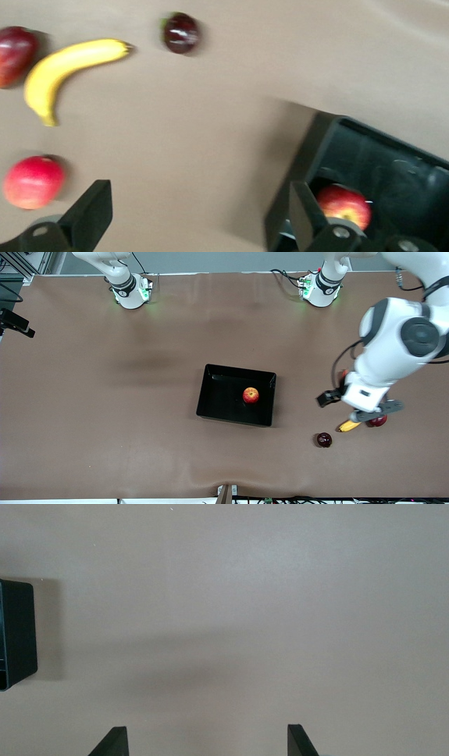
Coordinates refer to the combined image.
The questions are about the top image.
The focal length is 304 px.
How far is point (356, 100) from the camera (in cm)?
50.0
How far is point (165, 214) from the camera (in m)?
0.52
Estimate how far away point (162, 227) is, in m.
0.52
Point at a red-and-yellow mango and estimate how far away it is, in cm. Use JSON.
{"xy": [2, 55], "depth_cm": 44.5}
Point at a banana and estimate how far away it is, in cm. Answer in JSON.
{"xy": [65, 72], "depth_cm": 46.9}
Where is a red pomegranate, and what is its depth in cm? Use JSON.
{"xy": [33, 182], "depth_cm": 45.3}
